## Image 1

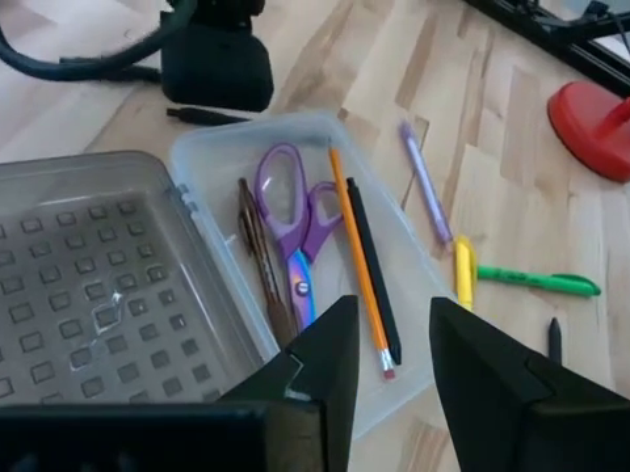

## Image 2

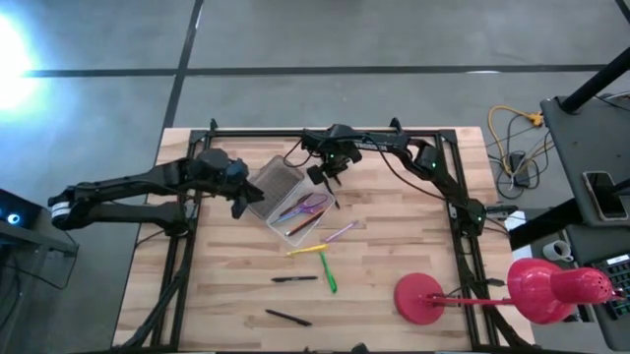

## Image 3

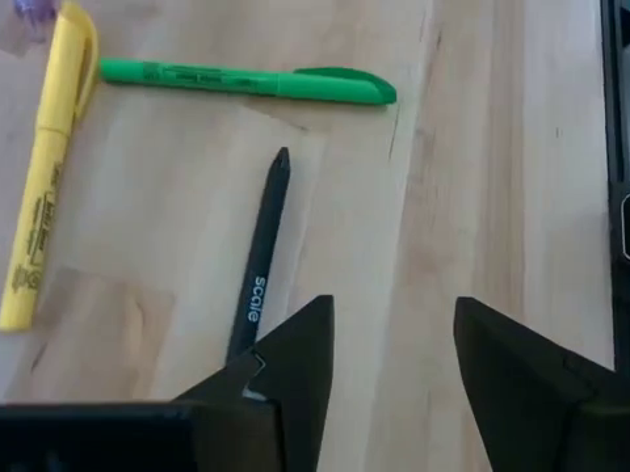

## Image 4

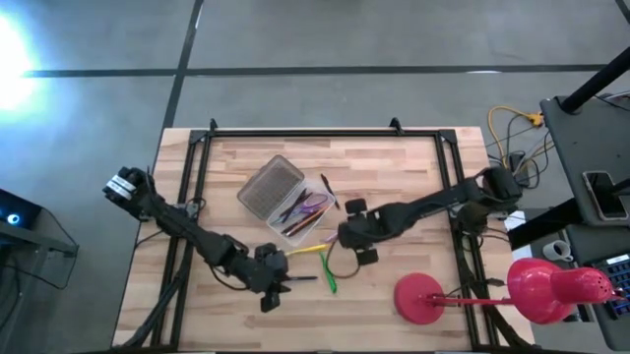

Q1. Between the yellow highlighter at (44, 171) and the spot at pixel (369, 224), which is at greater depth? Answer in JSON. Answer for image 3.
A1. {"value": "spot at pixel (369, 224)"}

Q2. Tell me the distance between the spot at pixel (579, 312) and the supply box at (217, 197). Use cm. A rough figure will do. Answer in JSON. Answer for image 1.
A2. {"value_cm": 33}

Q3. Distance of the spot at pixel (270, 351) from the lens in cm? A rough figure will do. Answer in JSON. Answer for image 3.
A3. {"value_cm": 7}

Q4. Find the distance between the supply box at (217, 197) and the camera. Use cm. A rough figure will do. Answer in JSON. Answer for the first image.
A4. {"value_cm": 31}

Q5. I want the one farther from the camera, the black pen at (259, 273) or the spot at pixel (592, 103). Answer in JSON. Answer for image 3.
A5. {"value": "spot at pixel (592, 103)"}

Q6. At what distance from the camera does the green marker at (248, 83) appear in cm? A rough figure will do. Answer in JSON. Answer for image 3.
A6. {"value_cm": 20}

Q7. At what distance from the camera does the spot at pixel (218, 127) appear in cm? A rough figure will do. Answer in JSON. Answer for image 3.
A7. {"value_cm": 20}

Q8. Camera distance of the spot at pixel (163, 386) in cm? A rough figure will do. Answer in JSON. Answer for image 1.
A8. {"value_cm": 24}

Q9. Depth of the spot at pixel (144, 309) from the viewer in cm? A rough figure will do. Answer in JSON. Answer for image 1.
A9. {"value_cm": 26}

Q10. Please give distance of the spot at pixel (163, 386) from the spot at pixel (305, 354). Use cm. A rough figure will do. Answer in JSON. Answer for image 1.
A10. {"value_cm": 20}

